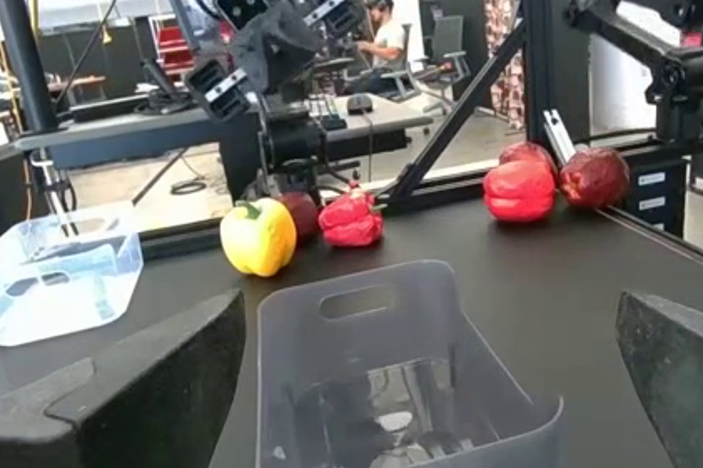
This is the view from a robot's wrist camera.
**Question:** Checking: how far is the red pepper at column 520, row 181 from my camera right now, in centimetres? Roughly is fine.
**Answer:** That's 66 centimetres.

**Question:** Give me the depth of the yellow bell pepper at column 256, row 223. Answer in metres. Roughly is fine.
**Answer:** Maybe 0.59 metres.

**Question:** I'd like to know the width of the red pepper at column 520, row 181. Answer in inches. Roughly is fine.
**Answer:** 3 inches or so.

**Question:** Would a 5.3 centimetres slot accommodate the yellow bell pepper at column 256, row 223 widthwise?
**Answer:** no

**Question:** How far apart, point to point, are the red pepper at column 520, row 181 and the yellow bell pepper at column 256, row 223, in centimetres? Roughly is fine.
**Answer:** About 32 centimetres.

